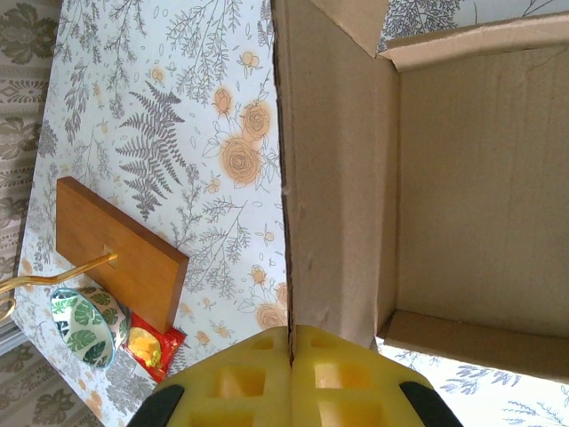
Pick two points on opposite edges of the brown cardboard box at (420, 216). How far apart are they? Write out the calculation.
Physical size ≈ 20.7 cm
Opposite edges: (420, 36), (420, 350)
Apparent size = 350 - 36 = 314 px
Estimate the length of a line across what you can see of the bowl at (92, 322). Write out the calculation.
Physical size ≈ 10.7 cm
Opposite edges: (69, 288), (113, 356)
Apparent size = √((113 - 69)² + (356 - 288)²) = 81 px
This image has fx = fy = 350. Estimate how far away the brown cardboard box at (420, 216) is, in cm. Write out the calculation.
Depth = focal length · physical size / apparent size = 350 · 20.7 / 314 = 23.1 cm
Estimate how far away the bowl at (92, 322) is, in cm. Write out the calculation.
Depth = focal length · physical size / apparent size = 350 · 10.7 / 81 = 46.2 cm
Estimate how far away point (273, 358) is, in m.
0.07
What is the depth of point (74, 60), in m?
0.39
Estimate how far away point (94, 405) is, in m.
0.64
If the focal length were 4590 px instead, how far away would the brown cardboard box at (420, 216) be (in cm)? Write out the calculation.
Depth = focal length · physical size / apparent size = 4590 · 20.7 / 314 = 302.6 cm
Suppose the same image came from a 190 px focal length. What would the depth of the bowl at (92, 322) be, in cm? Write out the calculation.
Depth = focal length · physical size / apparent size = 190 · 10.7 / 81 = 25.1 cm
